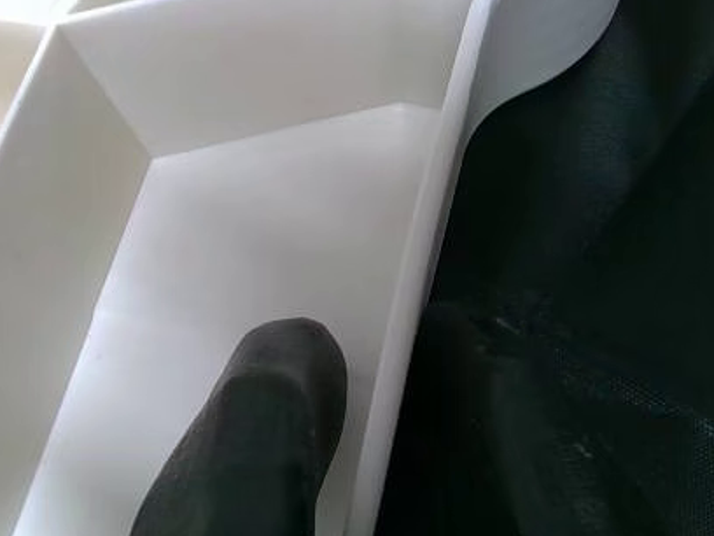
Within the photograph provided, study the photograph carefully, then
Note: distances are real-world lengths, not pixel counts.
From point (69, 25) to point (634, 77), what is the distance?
3.83 inches

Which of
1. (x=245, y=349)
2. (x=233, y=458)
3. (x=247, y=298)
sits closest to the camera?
(x=233, y=458)

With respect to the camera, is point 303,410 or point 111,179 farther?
point 111,179

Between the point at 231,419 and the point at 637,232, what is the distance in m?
0.079

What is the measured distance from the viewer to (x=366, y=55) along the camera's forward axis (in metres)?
0.111

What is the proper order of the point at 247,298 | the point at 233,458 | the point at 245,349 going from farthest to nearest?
1. the point at 247,298
2. the point at 245,349
3. the point at 233,458

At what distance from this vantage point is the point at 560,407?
0.222ft

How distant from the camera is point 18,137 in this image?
10.2 cm

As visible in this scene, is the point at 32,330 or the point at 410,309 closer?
the point at 410,309

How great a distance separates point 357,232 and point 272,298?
19 millimetres

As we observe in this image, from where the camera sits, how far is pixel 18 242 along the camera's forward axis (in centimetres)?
10.3

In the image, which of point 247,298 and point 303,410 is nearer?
point 303,410

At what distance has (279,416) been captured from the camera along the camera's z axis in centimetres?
6.6

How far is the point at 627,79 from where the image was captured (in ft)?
0.425

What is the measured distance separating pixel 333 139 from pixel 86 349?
58 mm

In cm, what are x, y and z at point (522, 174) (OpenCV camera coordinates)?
(2.8, -1.6, 12.1)

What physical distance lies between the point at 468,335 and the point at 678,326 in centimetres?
4.2

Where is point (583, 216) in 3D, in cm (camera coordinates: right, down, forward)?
(3.7, -0.8, 11.8)

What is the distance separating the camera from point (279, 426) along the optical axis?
2.54 inches

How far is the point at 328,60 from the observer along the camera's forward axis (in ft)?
0.373

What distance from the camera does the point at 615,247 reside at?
4.59 inches

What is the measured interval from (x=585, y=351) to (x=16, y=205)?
0.089 meters

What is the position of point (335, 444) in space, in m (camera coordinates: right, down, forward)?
(-0.003, 0.023, 0.089)
